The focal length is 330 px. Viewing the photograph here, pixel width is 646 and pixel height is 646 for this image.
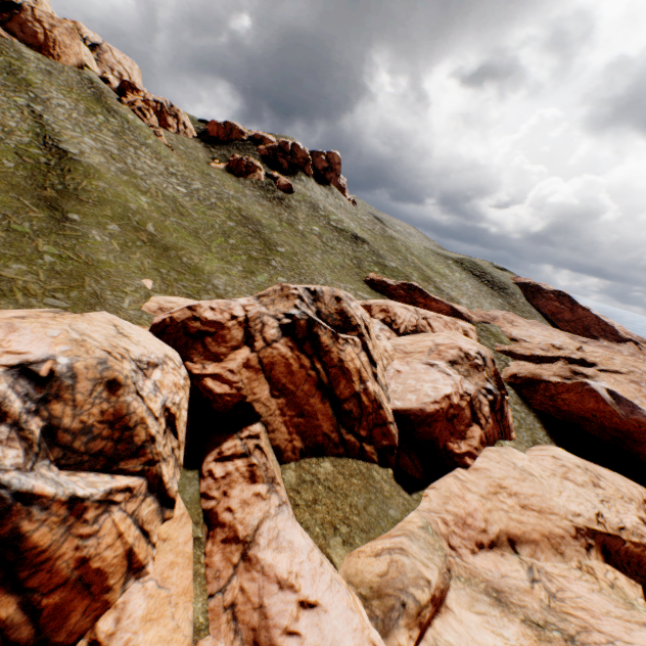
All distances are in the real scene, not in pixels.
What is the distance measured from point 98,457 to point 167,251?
71.1 feet

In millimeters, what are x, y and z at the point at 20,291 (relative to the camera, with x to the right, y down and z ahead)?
(-17849, -1860, 19331)

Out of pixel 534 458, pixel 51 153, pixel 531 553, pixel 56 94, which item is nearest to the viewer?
pixel 531 553

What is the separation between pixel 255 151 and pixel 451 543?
66.9 metres

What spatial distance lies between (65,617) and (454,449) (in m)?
21.8

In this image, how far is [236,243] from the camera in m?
37.6

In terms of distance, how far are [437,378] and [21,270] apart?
29.1 metres

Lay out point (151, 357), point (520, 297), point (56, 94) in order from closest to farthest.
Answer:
1. point (151, 357)
2. point (56, 94)
3. point (520, 297)

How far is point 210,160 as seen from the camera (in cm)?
5628

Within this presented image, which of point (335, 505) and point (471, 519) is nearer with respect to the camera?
point (335, 505)

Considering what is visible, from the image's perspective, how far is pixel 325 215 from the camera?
59.5 metres

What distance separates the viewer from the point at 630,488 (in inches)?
1069

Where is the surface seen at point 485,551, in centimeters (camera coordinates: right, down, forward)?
(912, 1285, 1839)

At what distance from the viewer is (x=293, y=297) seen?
2283 cm

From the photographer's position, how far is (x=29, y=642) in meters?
9.12

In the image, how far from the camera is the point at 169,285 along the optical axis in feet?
86.3

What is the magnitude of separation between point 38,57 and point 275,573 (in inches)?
2548

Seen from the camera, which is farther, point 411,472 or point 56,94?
point 56,94

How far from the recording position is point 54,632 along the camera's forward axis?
31.5 ft

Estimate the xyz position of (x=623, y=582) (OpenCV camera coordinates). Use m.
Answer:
(17.51, 15.11, 19.06)

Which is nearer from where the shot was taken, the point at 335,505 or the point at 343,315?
the point at 335,505

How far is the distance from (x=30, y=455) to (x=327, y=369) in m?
14.4

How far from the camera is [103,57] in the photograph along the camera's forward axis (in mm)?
73755
